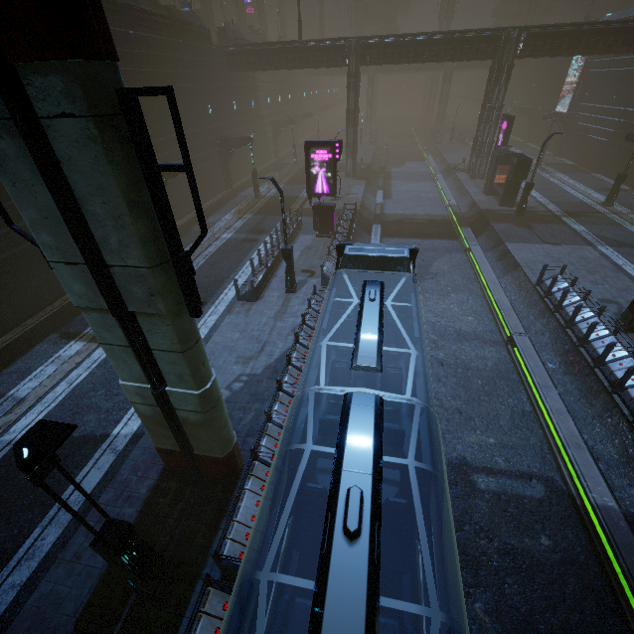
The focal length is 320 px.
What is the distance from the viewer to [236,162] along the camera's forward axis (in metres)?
36.3

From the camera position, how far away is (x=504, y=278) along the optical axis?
1880cm

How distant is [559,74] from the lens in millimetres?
43889

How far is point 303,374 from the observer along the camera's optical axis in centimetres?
1147

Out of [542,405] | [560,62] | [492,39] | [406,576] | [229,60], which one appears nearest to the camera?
[406,576]

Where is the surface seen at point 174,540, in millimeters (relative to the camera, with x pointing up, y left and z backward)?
(-5426, 3467, -7728)

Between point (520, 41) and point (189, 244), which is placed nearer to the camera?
point (189, 244)

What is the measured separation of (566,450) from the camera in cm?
966

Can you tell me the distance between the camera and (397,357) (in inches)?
348

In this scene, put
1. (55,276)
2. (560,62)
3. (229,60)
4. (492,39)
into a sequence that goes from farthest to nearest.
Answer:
(560,62) > (229,60) > (492,39) > (55,276)

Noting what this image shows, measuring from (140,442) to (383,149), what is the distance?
56.2 meters

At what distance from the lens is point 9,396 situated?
1158 cm

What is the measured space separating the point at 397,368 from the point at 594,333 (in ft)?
35.1

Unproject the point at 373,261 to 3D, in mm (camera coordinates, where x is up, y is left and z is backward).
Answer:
(1643, -1676, -9493)

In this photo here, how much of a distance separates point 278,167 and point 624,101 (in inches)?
1472

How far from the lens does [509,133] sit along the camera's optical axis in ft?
91.9

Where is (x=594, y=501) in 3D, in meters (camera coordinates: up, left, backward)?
(-4.90, -7.38, -8.45)

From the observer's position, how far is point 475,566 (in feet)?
26.2

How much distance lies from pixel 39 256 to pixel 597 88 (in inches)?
2155

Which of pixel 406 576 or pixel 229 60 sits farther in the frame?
pixel 229 60

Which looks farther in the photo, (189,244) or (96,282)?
(189,244)

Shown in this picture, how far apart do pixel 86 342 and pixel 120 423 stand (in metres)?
5.63

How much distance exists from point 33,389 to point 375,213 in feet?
82.2
